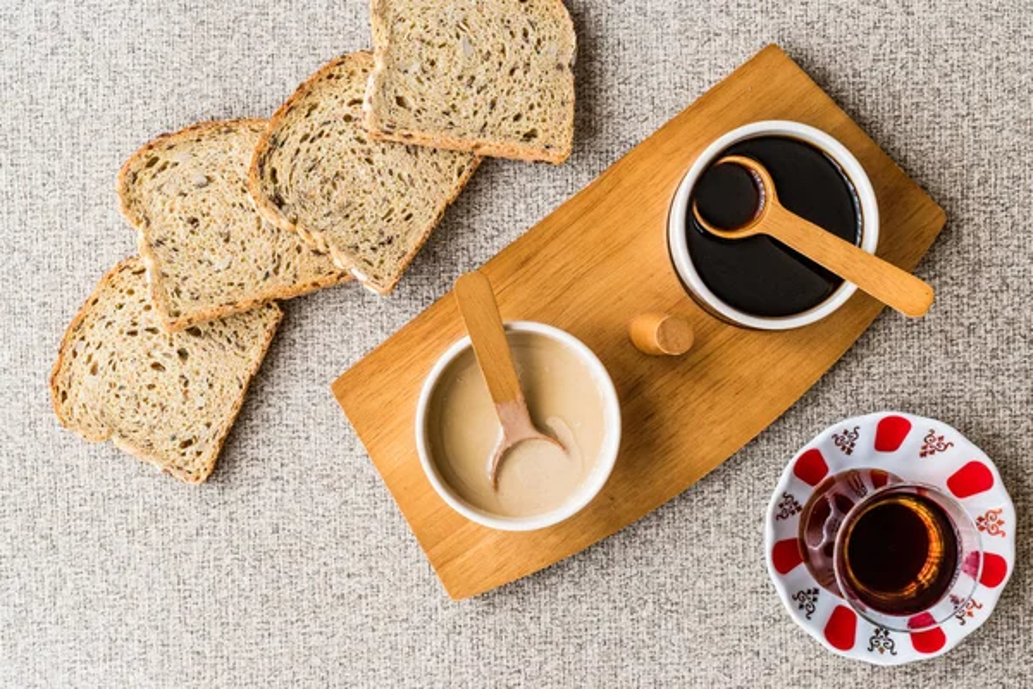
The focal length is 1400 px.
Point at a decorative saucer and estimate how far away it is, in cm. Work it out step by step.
Position in the image: (911, 465)
Endpoints: (818, 639), (954, 429)
Size in pixels = sqrt((954 - 818)^2 + (639 - 429)^2) = 250 px
True size ≈ 12.1 cm
Distance = focal length * true size / size in pixels = 1400 * 12.1 / 250 = 67.8 cm
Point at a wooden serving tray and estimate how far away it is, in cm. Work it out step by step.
Position in the image: (601, 304)
Endpoints: (410, 521), (865, 138)
Size in pixels = sqrt((865 - 410)^2 + (521 - 138)^2) = 595 px
True size ≈ 29.0 cm
Distance = focal length * true size / size in pixels = 1400 * 29.0 / 595 = 68.2 cm
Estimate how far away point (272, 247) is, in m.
0.705
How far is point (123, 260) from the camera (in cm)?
71.9
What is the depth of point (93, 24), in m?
0.724
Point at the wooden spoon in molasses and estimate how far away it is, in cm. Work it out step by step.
Position in the image: (823, 247)
Endpoints: (717, 162), (928, 307)
Size in pixels = sqrt((928 - 717)^2 + (307 - 162)^2) = 256 px
True size ≈ 11.4 cm
Distance = focal length * true size / size in pixels = 1400 * 11.4 / 256 = 62.3 cm
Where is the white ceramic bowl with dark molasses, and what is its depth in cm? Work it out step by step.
Position in the image: (761, 259)
Endpoints: (717, 316), (834, 138)
Size in pixels = sqrt((834 - 717)^2 + (316 - 138)^2) = 213 px
True size ≈ 9.8 cm
Distance = focal length * true size / size in pixels = 1400 * 9.8 / 213 = 64.4 cm
